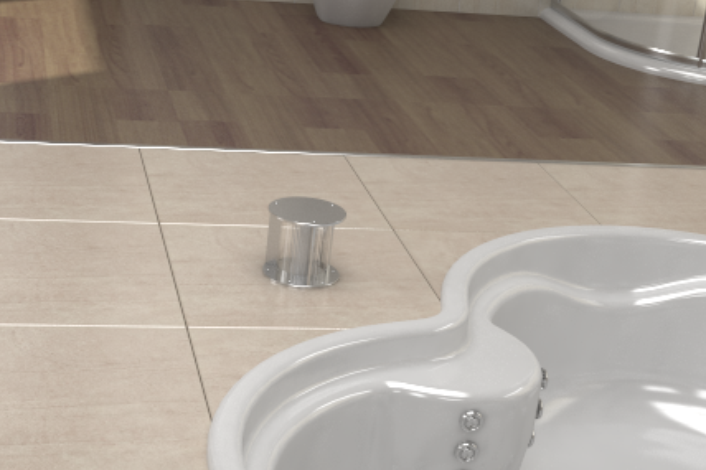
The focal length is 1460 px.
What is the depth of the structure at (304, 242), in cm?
281.0
